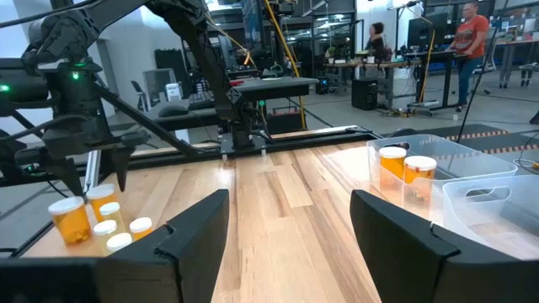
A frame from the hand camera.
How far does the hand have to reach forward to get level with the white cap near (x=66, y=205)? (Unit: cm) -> Roughly 26.2 centimeters ahead of the tips.
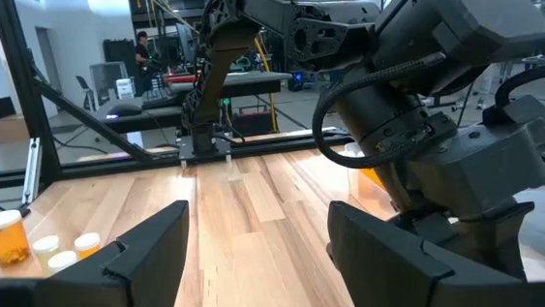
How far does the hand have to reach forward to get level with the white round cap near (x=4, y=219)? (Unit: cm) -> Roughly 26.1 centimeters ahead of the tips.
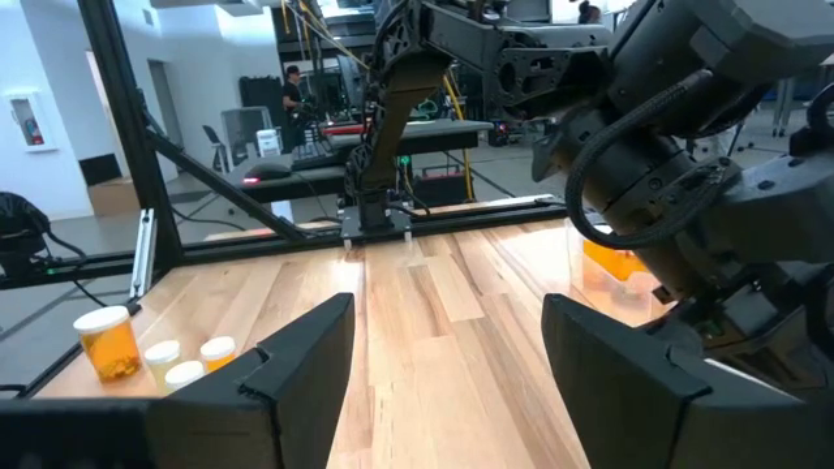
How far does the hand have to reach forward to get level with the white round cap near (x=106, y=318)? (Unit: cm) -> Roughly 26.2 centimeters ahead of the tips.
